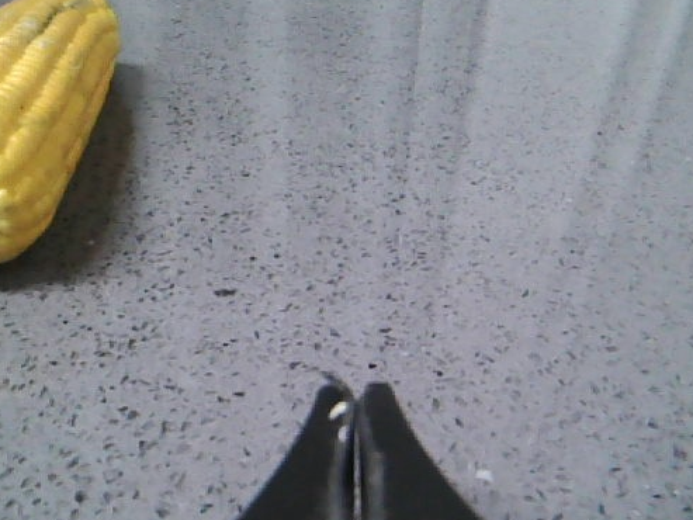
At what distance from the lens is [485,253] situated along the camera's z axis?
8.77 inches

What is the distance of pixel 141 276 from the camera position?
204mm

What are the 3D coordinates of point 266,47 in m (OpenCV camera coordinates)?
(-0.041, -0.109, 0.350)

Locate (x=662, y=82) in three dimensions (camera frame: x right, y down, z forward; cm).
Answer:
(15.9, -8.9, 34.5)

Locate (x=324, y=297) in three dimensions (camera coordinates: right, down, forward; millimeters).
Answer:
(-7, 11, 202)

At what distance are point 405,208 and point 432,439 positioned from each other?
9.8cm

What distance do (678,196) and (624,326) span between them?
0.086 metres

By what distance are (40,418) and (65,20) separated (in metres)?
0.148

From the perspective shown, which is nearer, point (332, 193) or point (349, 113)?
point (332, 193)

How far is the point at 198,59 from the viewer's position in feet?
1.089

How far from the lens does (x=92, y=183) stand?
24.2 cm

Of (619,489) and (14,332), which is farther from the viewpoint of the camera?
(14,332)

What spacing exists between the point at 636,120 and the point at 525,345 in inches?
6.57

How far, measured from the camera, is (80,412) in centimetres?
16.5

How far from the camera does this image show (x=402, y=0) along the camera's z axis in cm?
42.4

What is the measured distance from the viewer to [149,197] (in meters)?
0.237

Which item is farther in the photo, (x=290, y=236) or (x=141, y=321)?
(x=290, y=236)

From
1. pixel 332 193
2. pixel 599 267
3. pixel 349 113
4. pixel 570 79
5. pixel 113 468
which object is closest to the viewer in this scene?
pixel 113 468

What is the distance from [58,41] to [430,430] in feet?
0.572

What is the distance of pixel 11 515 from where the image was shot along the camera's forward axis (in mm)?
144

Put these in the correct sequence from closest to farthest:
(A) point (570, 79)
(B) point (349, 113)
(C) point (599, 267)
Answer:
(C) point (599, 267) < (B) point (349, 113) < (A) point (570, 79)

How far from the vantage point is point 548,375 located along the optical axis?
0.598ft

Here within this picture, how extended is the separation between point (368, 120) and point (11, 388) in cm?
17.8
